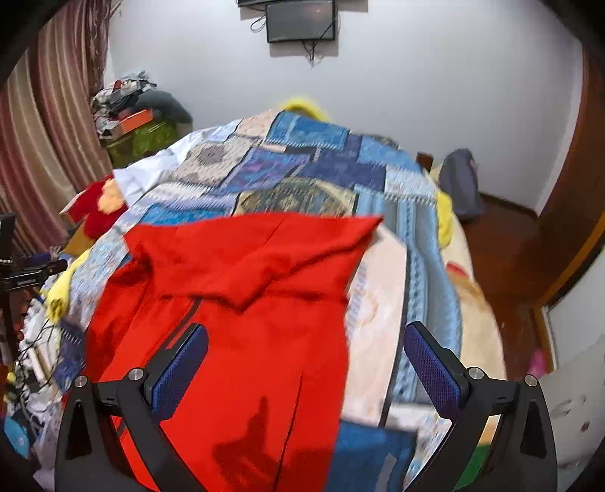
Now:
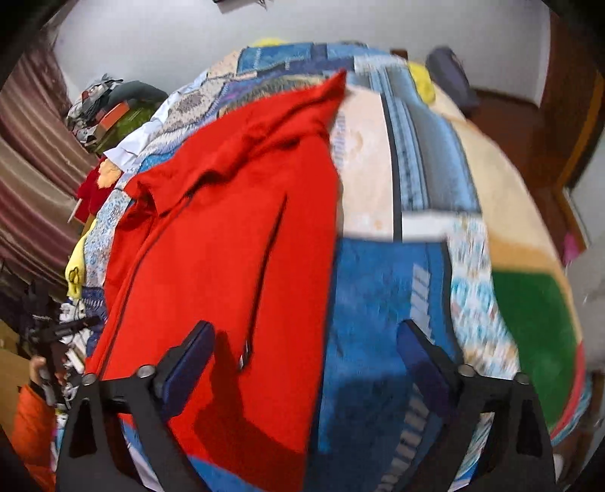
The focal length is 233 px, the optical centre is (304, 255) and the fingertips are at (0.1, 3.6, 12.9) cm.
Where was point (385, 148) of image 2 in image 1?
[395, 327]
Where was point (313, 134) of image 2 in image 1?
[335, 299]
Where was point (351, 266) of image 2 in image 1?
[343, 448]
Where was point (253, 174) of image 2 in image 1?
[268, 317]
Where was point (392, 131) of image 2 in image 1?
[407, 307]
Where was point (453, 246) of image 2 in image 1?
[421, 436]
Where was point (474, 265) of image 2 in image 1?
[431, 449]
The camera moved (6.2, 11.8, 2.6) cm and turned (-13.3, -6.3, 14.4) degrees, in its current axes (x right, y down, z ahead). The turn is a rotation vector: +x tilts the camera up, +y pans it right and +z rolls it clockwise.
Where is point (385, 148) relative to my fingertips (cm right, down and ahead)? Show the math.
In image 1: (395, 327)
Lens distortion: too large to triangulate
Estimated depth ≈ 23.5 cm
Right of the camera ≈ 9.2 cm
Down from the camera ≈ -12.2 cm
Offset = (right, down, depth) - fingertips = (9.2, -12.2, 23.5) - (0.1, 3.6, 12.9) = (9.1, -15.8, 10.6) cm
Would closing now pinch that exact spot? no
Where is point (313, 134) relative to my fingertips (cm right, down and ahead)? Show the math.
In image 1: (335, 299)
Lens distortion: too large to triangulate
Estimated depth ≈ 25.5 cm
Right of the camera ≈ 1.0 cm
Down from the camera ≈ -14.7 cm
Offset = (right, down, depth) - fingertips = (1.0, -14.7, 25.5) - (0.1, 3.6, 12.9) = (0.9, -18.3, 12.6) cm
Would closing now pinch that exact spot? no
